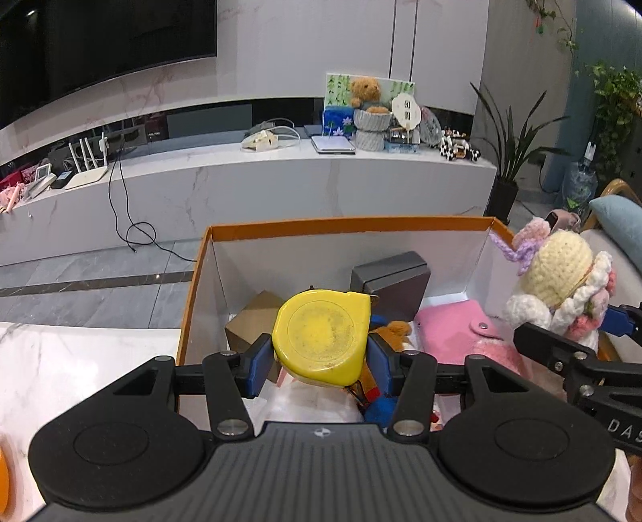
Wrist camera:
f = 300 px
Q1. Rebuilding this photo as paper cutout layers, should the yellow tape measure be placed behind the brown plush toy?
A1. no

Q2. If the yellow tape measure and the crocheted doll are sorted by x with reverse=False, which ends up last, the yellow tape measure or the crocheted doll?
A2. the crocheted doll

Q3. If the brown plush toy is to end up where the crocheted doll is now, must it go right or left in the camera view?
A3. right

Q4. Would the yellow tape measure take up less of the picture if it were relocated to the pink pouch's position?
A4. yes

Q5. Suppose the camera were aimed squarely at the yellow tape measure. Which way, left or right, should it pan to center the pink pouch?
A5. right

